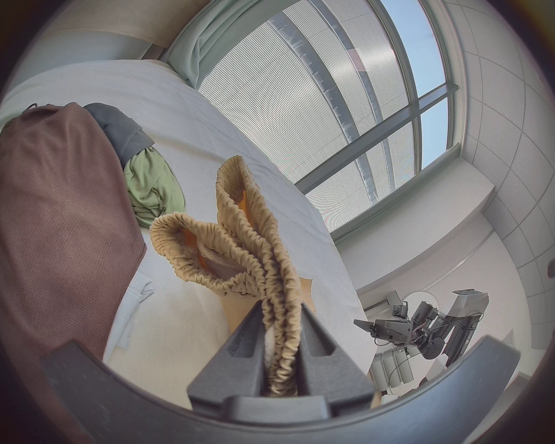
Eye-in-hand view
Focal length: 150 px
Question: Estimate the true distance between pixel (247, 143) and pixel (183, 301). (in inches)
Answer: 35.8 inches

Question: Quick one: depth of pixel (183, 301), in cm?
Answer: I'd estimate 16.6 centimeters.

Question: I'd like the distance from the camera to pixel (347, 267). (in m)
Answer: Roughly 1.938 meters from the viewpoint.

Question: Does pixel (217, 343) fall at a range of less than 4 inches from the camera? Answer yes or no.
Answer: no

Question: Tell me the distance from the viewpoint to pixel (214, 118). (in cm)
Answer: That's 62.5 centimeters.

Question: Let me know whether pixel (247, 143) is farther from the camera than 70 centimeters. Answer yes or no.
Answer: yes

